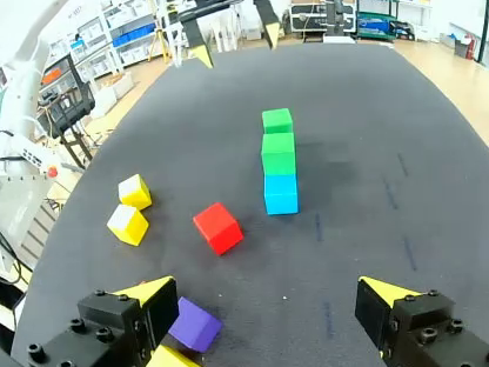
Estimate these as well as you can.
[INFO] breadth of the red cube @ (216, 225): 0.031 m.
[INFO] breadth of the green cube @ (280, 158): 0.029 m.
[INFO] the purple cube @ (195, 328) distance to camera: 0.150 m.
[INFO] the end yellow cube @ (133, 189) camera depth: 0.251 m.
